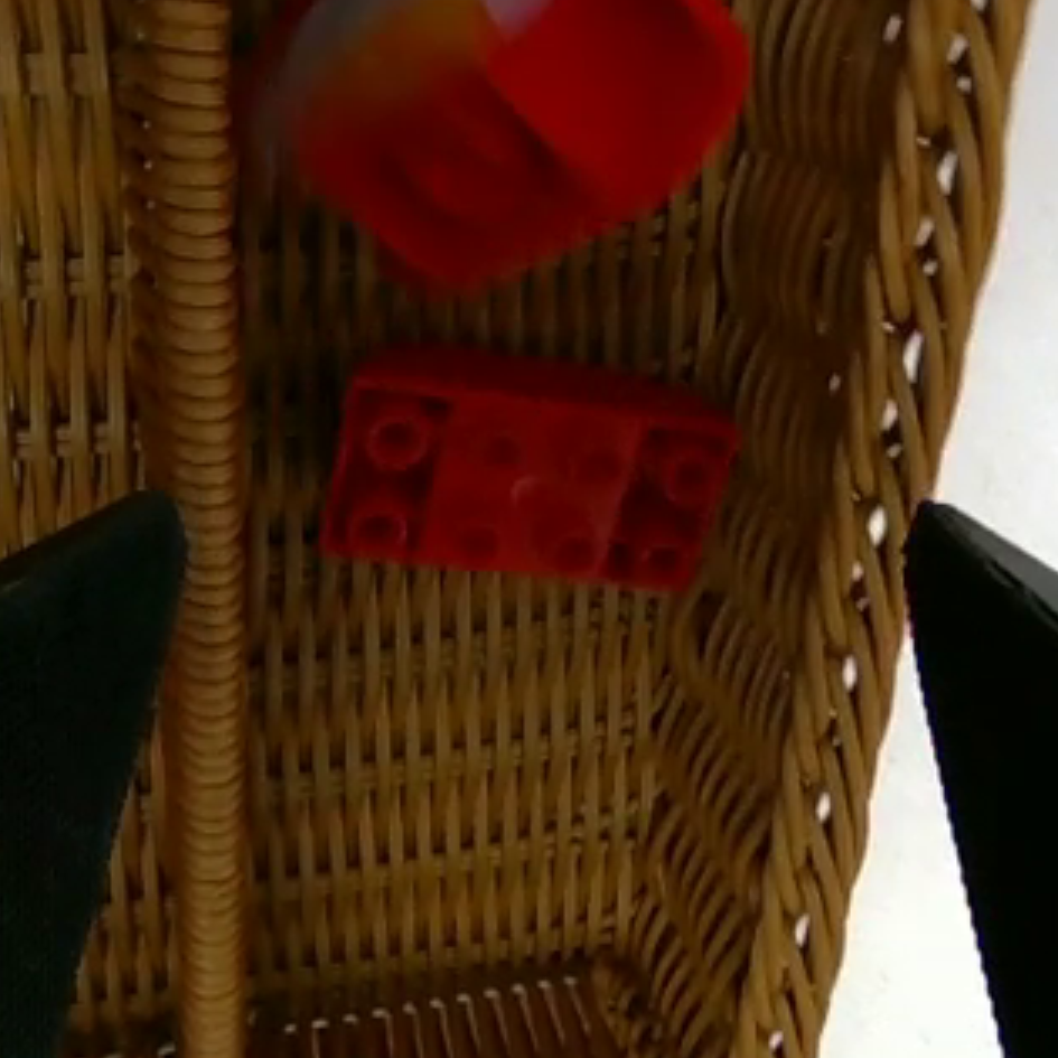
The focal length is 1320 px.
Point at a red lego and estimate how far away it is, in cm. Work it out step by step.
Position in the image: (508, 465)
Endpoints: (341, 447), (722, 486)
Apparent size = √((722 − 341)² + (486 − 447)²) = 383 px
Physical size ≈ 6.1 cm
Distance = focal length × physical size ÷ apparent size = 1320 × 6.1 ÷ 383 = 21.0 cm
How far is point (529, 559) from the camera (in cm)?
21.2
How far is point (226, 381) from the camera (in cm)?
15.7
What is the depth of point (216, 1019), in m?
0.196
